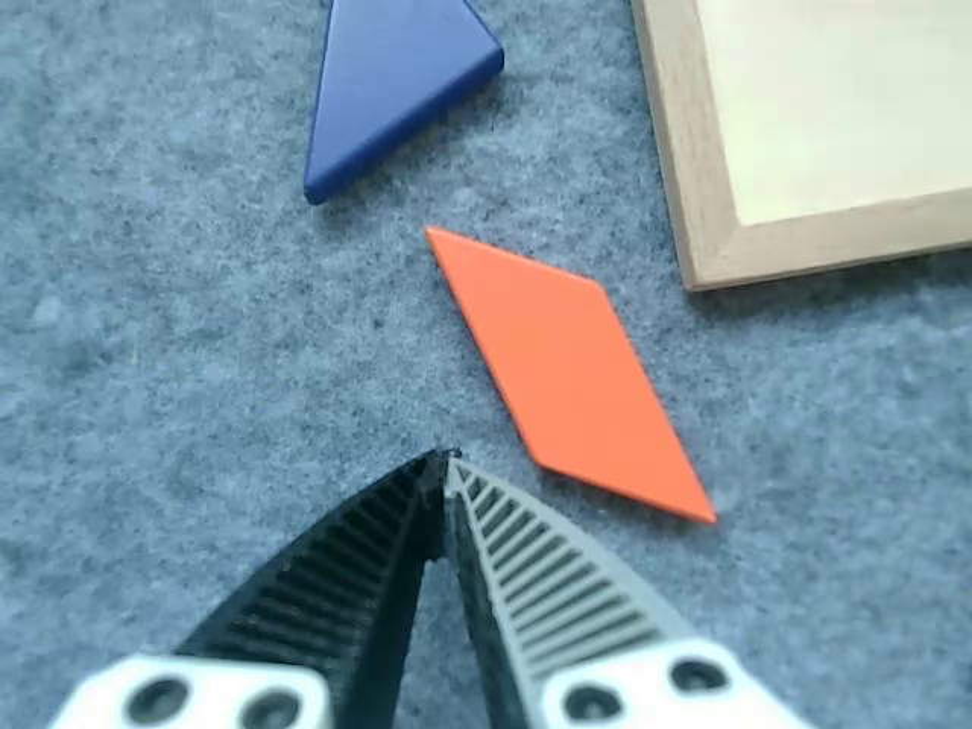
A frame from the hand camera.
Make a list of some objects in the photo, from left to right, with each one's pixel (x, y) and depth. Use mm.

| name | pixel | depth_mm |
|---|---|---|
| blue geometric block | [389, 69] | 127 |
| orange parallelogram tile | [552, 340] | 123 |
| wooden frame tray | [795, 137] | 129 |

